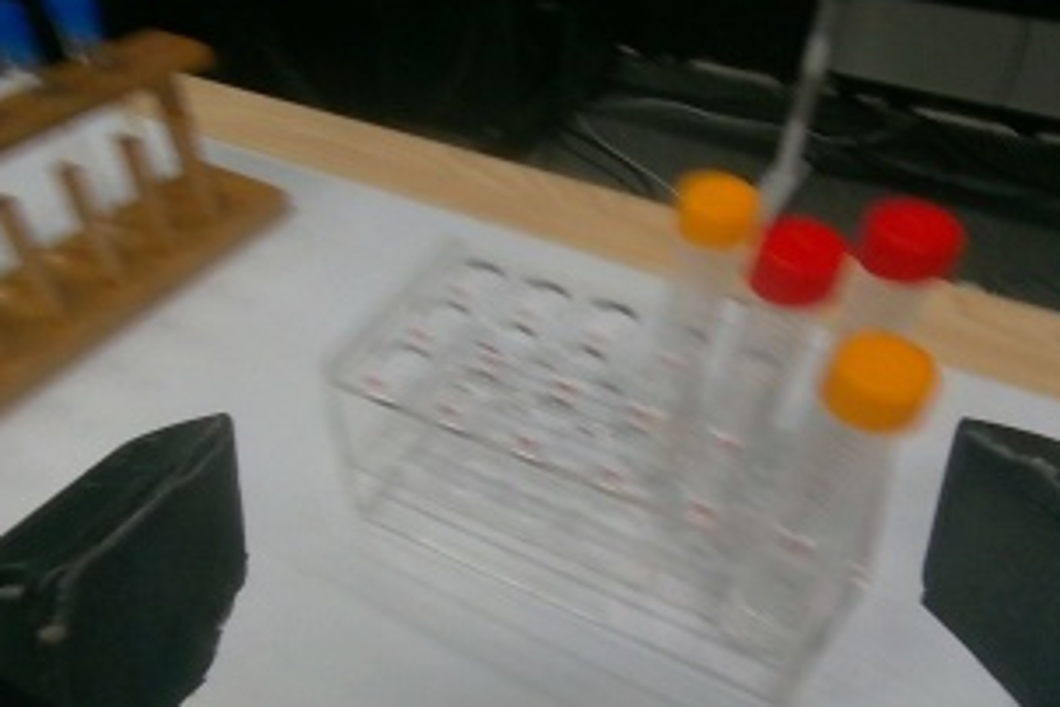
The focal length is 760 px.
**How far should the jaws open to grab the red cap at pixel (x=911, y=243)? Round it.**
2 cm

**Guess how far the red cap at pixel (x=911, y=243) is from the lens. Round it.**
17 cm

